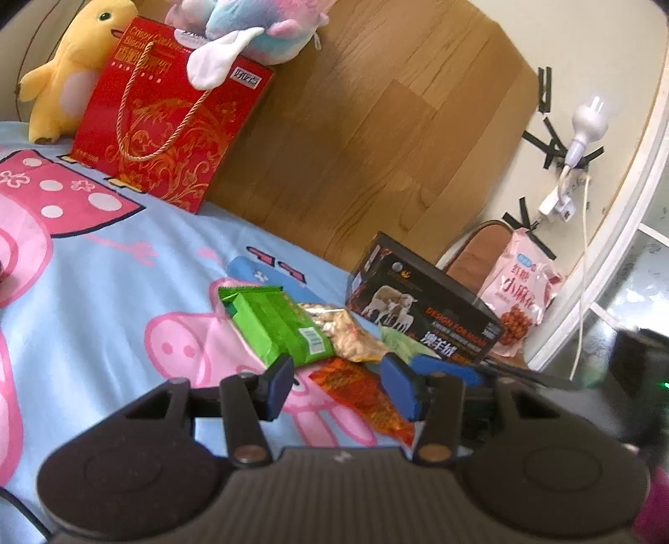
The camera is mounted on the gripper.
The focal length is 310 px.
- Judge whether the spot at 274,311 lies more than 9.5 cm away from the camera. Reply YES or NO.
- YES.
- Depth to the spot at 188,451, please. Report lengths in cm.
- 5.6 cm.
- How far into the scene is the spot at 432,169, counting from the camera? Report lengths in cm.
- 46.7 cm.
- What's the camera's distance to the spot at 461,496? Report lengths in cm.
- 4.5 cm.
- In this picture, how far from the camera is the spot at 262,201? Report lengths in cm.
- 45.2 cm.
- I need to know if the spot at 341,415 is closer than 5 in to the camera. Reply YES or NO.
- NO.
